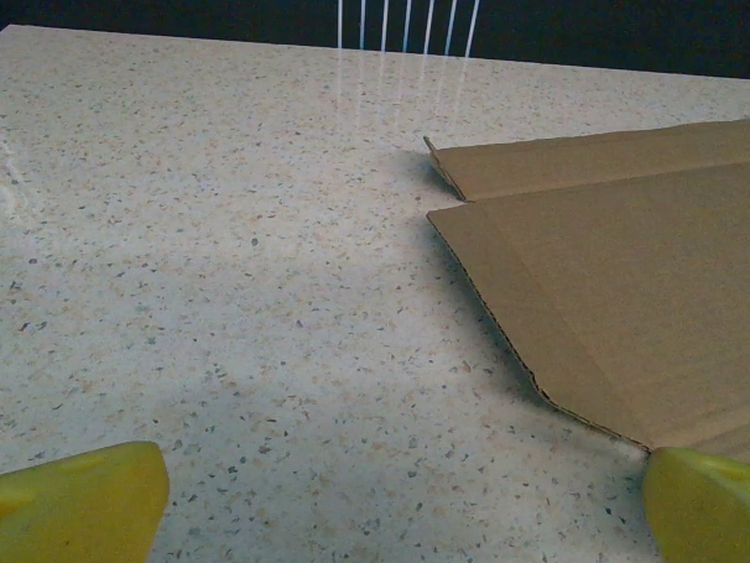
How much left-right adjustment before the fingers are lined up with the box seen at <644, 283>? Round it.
Right: 12 cm
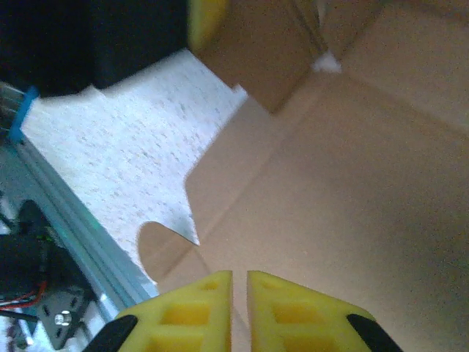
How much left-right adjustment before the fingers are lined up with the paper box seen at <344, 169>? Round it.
Right: 6 cm
